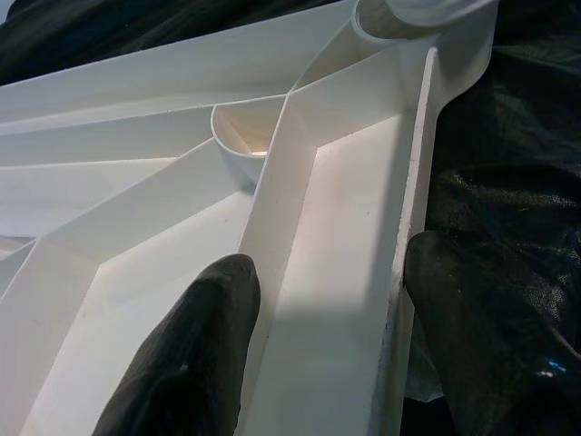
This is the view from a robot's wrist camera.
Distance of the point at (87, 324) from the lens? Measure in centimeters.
18.9cm

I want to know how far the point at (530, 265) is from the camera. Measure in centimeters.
10.6cm

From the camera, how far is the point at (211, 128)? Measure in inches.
7.0in

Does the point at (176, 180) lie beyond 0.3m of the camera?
No

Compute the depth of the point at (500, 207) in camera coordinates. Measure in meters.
0.119m

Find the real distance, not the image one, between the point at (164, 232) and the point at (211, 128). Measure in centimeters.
6.3cm

